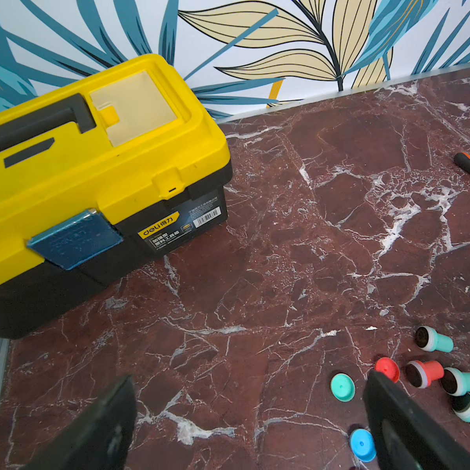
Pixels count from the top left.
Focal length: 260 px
Which way does the yellow toolbox near (25, 208) travel if it's shoved inward, toward the photo's middle, right or left?
Right.
If this photo were printed on thin paper and viewed from the front, which side would the blue cap near (362, 441) be on, left or right?
Right.
Which direction, left or right, do you sweep the blue cap near (362, 441) to get it farther from the gripper, as the camera sees it?
Right.
